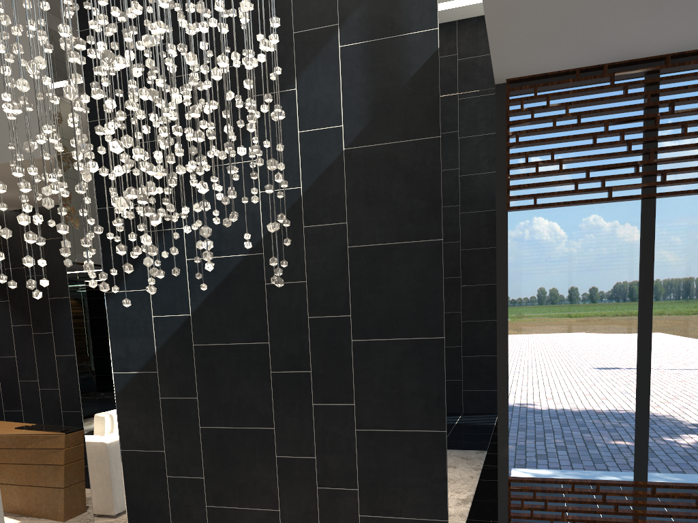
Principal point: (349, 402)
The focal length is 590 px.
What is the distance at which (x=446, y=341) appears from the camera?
11.3ft

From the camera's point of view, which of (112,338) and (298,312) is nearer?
(298,312)

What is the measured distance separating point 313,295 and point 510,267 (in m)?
1.18

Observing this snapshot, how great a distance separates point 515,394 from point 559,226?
3.09ft

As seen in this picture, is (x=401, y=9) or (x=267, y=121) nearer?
(x=401, y=9)

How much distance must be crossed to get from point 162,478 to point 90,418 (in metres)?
0.70

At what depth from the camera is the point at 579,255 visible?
124 inches

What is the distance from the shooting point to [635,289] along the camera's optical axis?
10.2 ft

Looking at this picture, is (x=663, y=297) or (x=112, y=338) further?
(x=112, y=338)

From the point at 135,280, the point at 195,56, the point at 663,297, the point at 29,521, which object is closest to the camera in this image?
the point at 195,56

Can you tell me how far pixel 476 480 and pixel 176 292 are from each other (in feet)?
7.47

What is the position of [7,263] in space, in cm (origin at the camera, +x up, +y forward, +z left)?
(138, 586, 341)

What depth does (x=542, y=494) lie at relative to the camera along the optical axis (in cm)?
340

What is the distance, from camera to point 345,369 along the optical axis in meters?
3.64

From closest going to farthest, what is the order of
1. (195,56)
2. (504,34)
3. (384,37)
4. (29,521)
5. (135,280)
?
(195,56)
(504,34)
(384,37)
(135,280)
(29,521)

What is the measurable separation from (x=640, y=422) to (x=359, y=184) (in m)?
2.06

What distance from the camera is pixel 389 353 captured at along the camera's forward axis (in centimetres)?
354

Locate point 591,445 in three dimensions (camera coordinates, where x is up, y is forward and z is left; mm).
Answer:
(-237, 3279, -1352)

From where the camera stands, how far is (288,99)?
11.4 ft

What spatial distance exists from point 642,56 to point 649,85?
5.6 inches

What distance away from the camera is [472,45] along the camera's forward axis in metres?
3.15

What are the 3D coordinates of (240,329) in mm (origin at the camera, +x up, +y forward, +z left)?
(475, 3802, 699)

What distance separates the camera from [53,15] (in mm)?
3858
